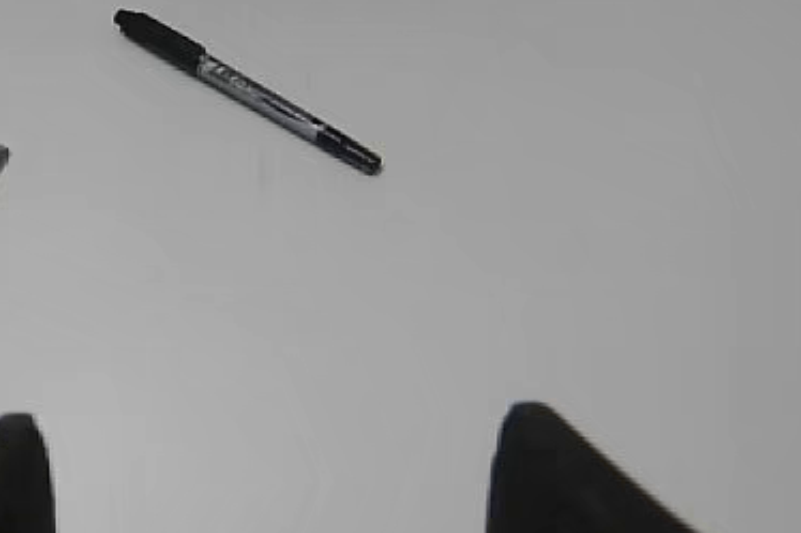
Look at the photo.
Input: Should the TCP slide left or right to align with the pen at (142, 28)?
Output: I'm going with left.
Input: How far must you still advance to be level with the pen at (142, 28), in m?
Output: 0.36 m from the fingertips.
